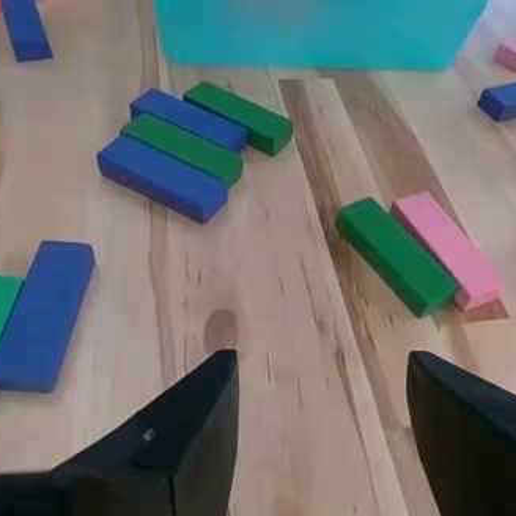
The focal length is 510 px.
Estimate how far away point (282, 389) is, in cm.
23.4
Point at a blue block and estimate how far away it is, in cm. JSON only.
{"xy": [29, 356], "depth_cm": 21.5}
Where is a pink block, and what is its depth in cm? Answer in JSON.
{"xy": [416, 210], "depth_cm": 29.5}
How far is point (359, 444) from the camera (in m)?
0.22
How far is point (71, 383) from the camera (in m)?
0.23
